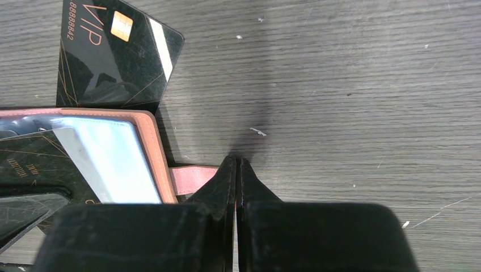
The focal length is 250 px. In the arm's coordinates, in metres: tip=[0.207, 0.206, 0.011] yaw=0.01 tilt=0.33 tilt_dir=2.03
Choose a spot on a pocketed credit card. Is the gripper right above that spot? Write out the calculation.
Pocketed credit card: at (121, 48)
Going straight down, the gripper lands at: (237, 162)
Error right in the picture ≈ -0.056 m
Error up in the picture ≈ 0.068 m
Picture right, in the arm's axes = (cos(yaw), sin(yaw)) = (cos(0.01), sin(0.01)) = (1.000, 0.010)
Picture up, in the arm's axes = (-sin(yaw), cos(yaw)) = (-0.010, 1.000)
Move = error right × picture right + error up × picture up = -0.056 × (1.000, 0.010) + 0.068 × (-0.010, 1.000) = (-0.057, 0.067) m
Goal = tip + move = (0.207, 0.206) + (-0.057, 0.067) = (0.150, 0.273) m
Distance to move = √((-0.057)² + 0.067²) = 0.088 m
Lined up (within 0.02 m)? 0.088 ≥ 0.02, so no
